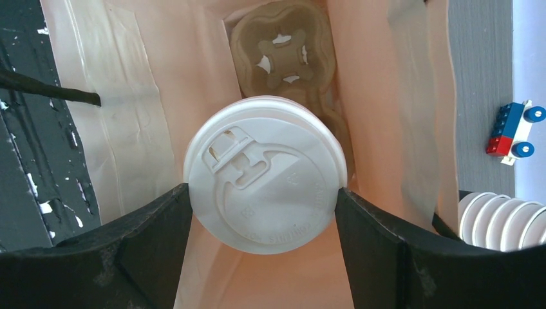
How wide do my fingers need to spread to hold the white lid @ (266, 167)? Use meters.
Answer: The true width of the white lid @ (266, 167) is 0.081 m.
